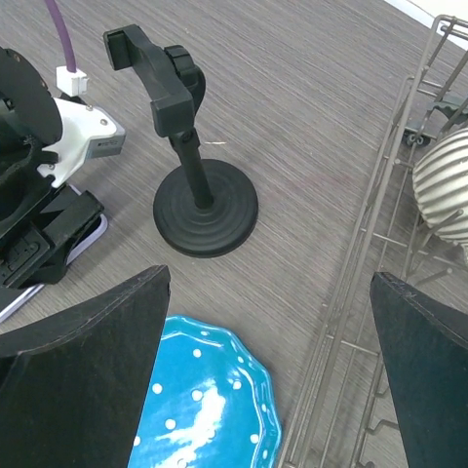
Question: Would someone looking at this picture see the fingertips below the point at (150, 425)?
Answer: no

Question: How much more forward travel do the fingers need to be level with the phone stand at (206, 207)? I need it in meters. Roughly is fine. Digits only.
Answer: 0.19

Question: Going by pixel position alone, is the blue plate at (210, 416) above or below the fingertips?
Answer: below

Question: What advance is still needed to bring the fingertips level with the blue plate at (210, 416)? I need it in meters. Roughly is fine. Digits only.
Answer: 0.01

